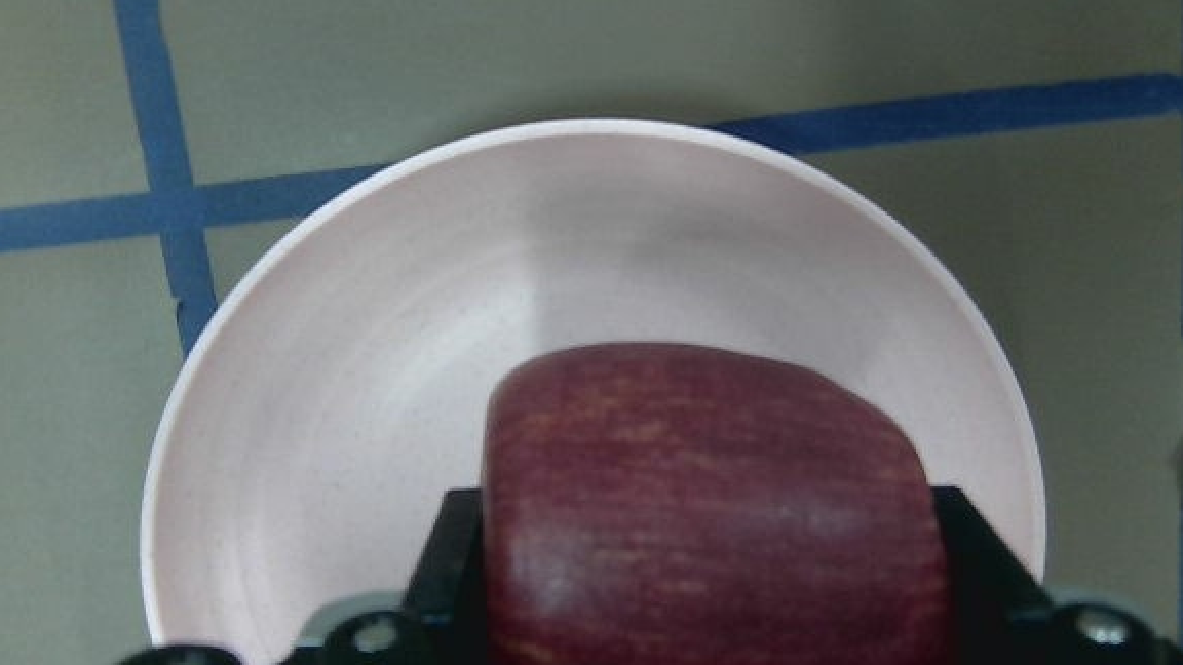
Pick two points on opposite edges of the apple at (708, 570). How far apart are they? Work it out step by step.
Real span ≈ 6.0 cm
Opposite edges: (485, 570), (945, 570)
Span in pixels = 945 − 485 = 460 px
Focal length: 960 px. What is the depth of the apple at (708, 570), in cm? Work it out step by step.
Depth = focal length × real span / span in pixels = 960 × 6.0 / 460 = 12.5 cm
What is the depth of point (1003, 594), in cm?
11.7
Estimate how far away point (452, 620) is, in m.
0.117
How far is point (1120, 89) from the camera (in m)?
0.225
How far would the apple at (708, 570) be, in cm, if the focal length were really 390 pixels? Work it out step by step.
Depth = focal length × real span / span in pixels = 390 × 6.0 / 460 = 5.1 cm
